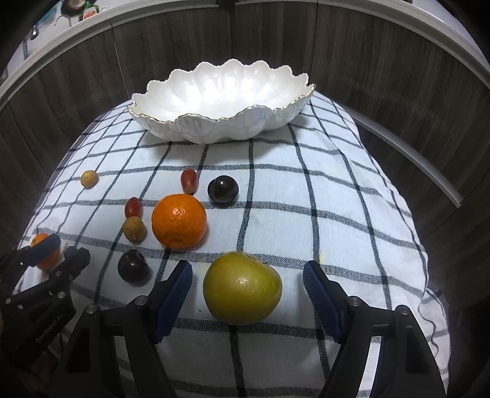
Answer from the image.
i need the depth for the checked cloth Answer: I'd estimate 18.0 cm.
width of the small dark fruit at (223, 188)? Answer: Best guess: 2.8 cm.
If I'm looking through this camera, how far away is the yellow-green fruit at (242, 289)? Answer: I'd say 8.9 cm.
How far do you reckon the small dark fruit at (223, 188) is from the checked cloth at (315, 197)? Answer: Close to 9.0 cm.
